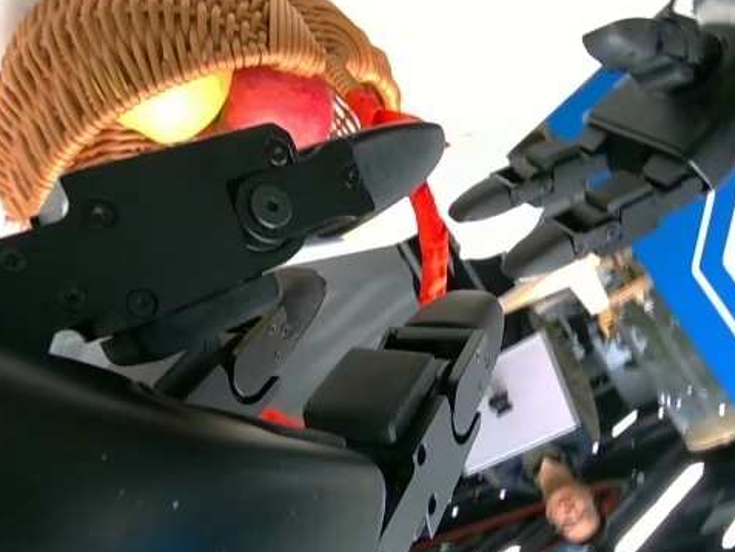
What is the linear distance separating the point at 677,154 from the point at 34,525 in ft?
1.04

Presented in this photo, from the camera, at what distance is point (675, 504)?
4.24 m

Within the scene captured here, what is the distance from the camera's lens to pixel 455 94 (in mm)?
543

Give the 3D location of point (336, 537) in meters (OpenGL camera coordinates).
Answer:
(-0.004, -0.034, -0.077)

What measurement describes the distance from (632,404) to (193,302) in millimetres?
5578

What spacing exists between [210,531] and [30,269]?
0.04 m

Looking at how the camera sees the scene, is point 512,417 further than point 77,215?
Yes

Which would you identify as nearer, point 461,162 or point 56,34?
point 56,34

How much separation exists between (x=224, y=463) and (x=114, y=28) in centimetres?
21.2

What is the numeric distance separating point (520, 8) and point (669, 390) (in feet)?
4.28

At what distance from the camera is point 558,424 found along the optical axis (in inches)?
60.20

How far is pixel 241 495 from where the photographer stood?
6.5cm

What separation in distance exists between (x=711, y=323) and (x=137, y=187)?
119.8 cm

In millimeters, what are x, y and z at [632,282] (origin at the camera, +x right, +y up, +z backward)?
(610, -16, -1376)

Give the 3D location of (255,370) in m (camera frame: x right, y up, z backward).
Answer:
(-0.024, -0.020, -0.131)

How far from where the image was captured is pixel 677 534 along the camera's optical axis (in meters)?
4.02

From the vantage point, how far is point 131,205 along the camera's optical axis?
3.08 inches

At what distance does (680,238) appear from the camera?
3.619 ft

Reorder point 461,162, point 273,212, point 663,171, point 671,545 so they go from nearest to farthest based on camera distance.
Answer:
point 273,212 < point 663,171 < point 461,162 < point 671,545

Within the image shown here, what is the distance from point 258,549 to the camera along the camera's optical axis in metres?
0.07

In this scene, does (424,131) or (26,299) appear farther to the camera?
(424,131)

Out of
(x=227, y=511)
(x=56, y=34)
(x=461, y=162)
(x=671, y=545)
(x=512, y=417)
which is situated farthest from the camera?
(x=671, y=545)

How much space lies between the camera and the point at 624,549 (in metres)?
4.08
